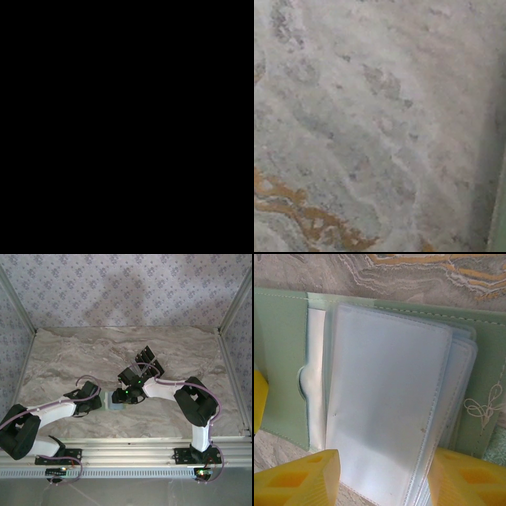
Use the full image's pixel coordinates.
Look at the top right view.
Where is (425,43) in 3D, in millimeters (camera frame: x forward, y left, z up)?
(97, -9, 15)

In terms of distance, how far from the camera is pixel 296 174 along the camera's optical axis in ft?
0.309

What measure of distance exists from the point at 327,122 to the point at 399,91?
0.015m

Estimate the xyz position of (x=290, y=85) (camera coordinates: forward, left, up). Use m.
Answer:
(0.095, 0.016, 0.007)

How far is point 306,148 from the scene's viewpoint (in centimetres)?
9.5

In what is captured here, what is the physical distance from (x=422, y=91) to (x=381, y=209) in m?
0.023

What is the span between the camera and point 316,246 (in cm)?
9.4

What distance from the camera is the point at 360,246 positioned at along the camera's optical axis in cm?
9.4

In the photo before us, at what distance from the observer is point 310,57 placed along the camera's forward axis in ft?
0.313

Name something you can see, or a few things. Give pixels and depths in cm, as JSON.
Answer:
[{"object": "desk", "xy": [258, 54], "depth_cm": 9.5}]

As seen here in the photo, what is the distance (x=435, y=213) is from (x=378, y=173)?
0.044 feet

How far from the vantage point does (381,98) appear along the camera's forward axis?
0.096 m

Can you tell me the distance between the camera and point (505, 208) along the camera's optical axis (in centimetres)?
9.1

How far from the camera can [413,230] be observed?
9.5 centimetres

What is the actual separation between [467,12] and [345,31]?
0.023 m
